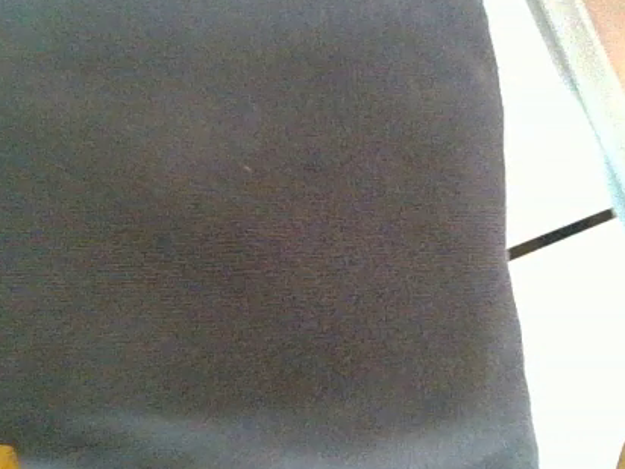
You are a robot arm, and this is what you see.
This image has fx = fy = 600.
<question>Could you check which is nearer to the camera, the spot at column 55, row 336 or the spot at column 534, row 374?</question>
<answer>spot at column 55, row 336</answer>
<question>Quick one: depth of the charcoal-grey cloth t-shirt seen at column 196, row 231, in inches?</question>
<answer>6.3</answer>
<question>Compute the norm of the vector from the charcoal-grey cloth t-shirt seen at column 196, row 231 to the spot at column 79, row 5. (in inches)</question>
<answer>2.8</answer>
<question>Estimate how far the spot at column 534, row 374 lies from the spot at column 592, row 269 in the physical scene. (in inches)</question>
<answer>1.6</answer>
